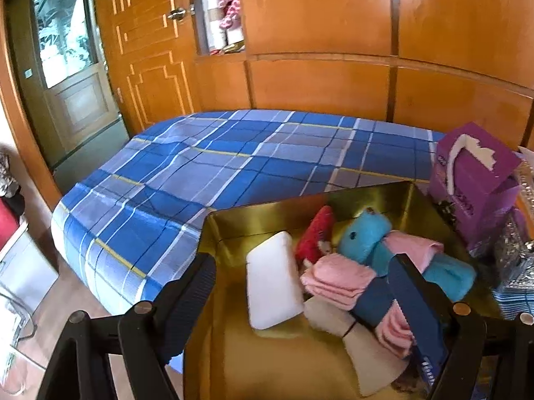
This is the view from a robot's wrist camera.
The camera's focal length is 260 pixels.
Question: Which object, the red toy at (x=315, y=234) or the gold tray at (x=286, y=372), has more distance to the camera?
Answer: The red toy

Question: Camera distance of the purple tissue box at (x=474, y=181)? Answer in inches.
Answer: ~8.4 inches

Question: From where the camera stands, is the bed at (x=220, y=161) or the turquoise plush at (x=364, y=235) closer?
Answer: The turquoise plush

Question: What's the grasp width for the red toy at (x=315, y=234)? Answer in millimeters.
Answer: ~34 millimeters

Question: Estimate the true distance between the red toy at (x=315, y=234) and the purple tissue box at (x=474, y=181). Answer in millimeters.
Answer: ~181 millimeters

